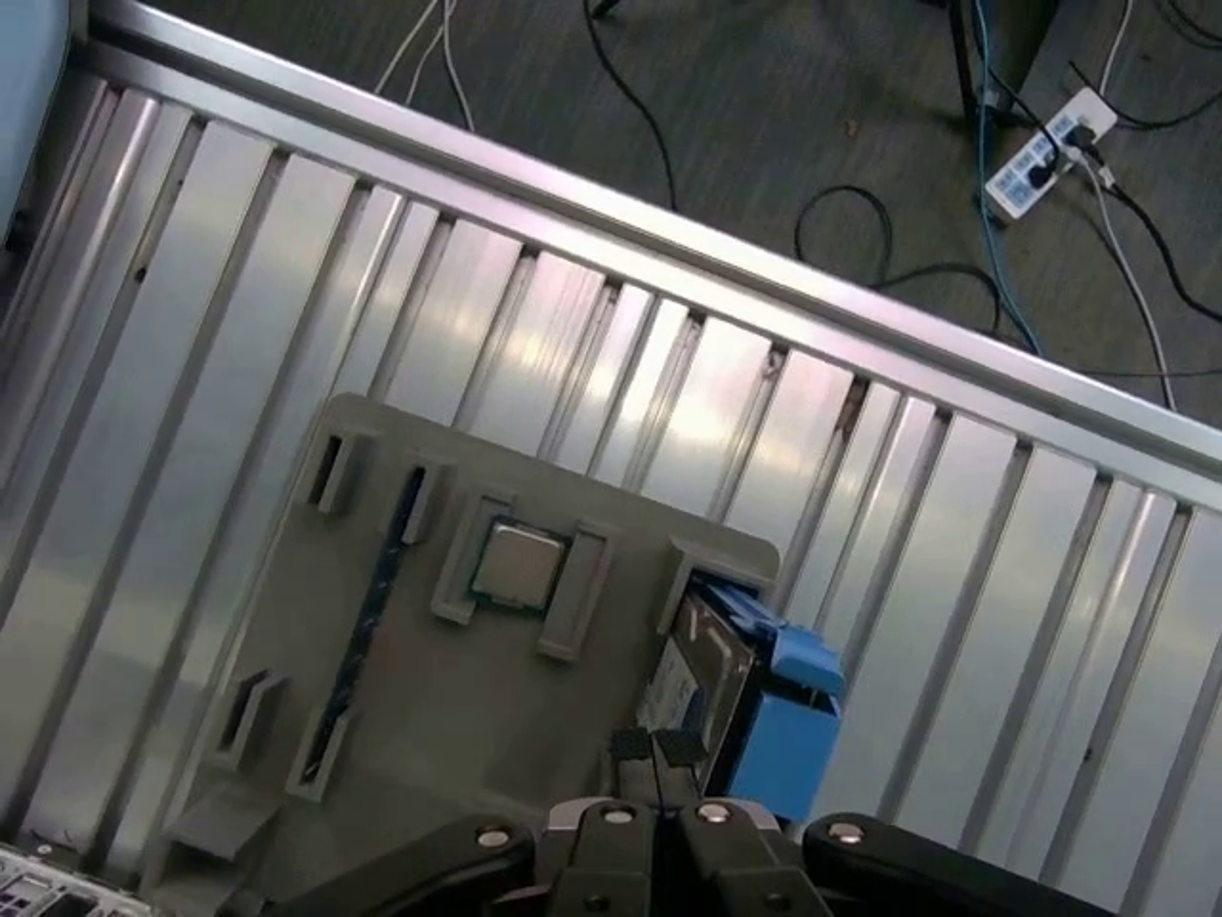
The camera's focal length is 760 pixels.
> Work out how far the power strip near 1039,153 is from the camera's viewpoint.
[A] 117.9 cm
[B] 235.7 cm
[A]
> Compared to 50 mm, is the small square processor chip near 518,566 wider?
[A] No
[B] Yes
[A]
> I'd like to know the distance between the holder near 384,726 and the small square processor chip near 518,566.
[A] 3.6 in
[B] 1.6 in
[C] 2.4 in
[A]
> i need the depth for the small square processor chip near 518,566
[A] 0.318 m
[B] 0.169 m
[A]
